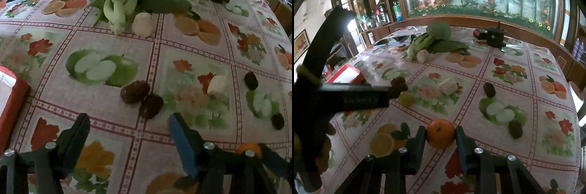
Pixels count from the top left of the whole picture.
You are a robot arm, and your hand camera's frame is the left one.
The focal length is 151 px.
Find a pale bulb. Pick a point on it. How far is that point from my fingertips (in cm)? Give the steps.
Where the fingertips would meet: pixel (129, 115), depth ~ 13.1 cm
Pale bulb: pixel (143, 24), depth ~ 18.3 cm
Forward = object depth - fingertip depth = 18.3 - 13.1 = 5.2 cm
Right of the fingertips ~ 1.9 cm
Down from the fingertips ~ -10.0 cm
Distance = sqrt(forward**2 + right**2 + down**2) = sqrt(5.2**2 + 1.9**2 + (-10.0)**2) = 11.4 cm
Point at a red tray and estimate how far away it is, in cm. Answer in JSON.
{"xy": [16, 101], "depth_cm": 12.5}
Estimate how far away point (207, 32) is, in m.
0.216
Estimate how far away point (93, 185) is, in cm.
10.8
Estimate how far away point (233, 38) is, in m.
0.215
